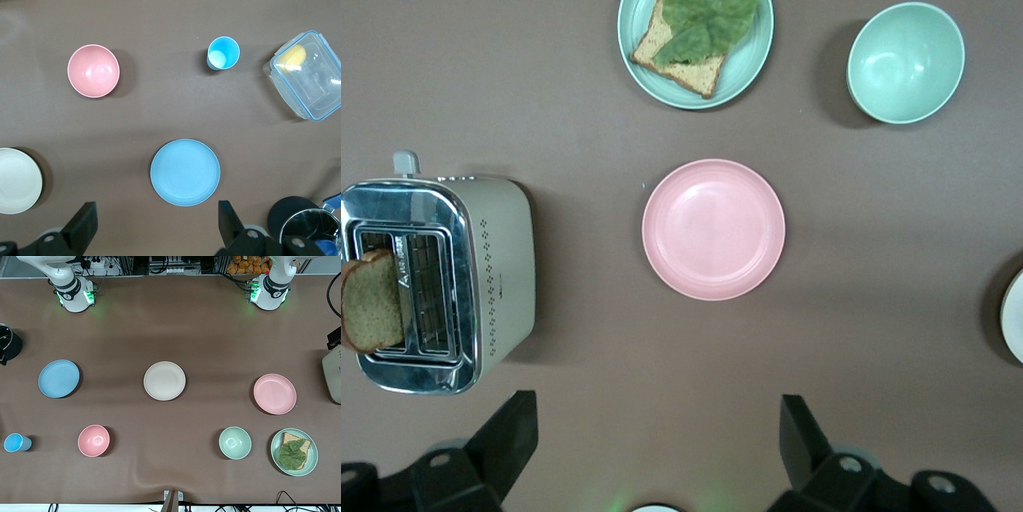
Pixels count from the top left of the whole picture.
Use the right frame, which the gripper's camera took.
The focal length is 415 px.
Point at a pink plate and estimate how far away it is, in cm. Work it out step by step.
Pixel: (713, 228)
Endpoints: (642, 229), (786, 229)
Apparent span = 786 - 642 = 144 px
True span ≈ 20.2 cm
Distance = focal length · true span / apparent span = 415 · 20.2 / 144 = 58.2 cm
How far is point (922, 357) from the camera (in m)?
0.616
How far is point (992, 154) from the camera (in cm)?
55.1
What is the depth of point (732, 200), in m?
0.587
